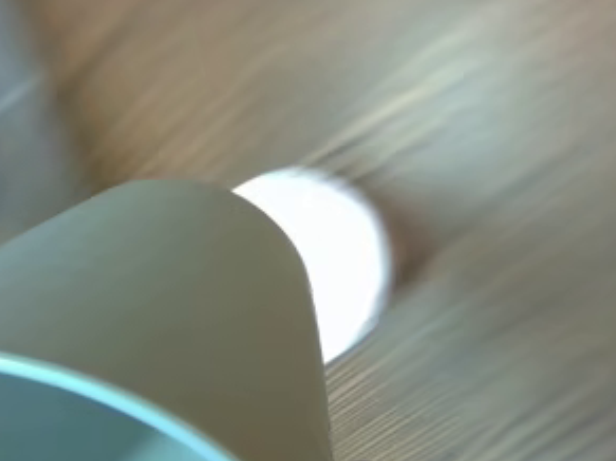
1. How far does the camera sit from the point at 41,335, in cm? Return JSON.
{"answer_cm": 7.7}
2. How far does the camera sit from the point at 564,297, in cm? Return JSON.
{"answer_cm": 31.2}
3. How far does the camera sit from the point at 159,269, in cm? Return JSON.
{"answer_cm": 10.6}
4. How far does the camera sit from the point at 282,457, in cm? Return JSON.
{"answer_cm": 7.8}
